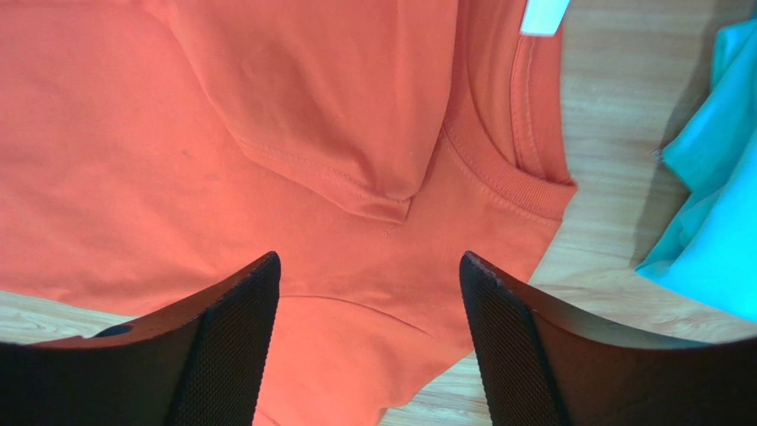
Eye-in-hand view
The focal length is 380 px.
Along the tool axis, the orange t-shirt at (327, 132) sits beyond the tool tip by 99 mm.
The side-to-side move that centers the gripper on the white label at (534, 16) is 83 mm to the right.
The off-center distance of the cloth at (698, 264) from the gripper centerline is 160 mm to the right.
The gripper's remaining advance to be level with the cloth at (698, 264) is 16 mm.
To reach the orange t-shirt at (327, 132), the hand has to go left.
